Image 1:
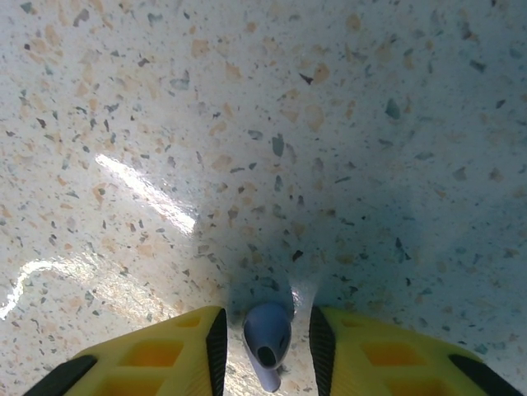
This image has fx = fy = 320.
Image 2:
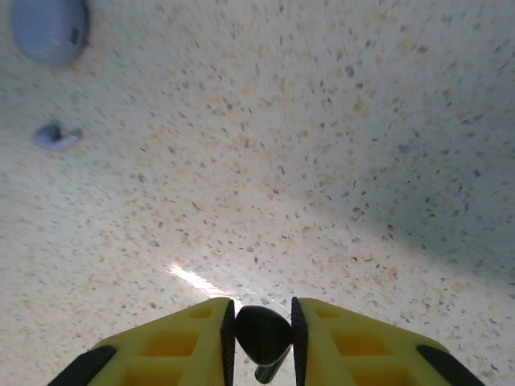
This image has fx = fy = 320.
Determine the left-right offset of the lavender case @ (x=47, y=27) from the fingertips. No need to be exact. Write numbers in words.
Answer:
twelve centimetres to the left
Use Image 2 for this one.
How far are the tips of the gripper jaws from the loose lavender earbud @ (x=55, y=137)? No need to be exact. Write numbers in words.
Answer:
eighteen centimetres
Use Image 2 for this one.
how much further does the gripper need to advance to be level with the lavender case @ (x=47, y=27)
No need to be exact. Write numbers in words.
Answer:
thirteen centimetres
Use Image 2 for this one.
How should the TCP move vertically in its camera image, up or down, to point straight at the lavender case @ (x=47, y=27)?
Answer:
up
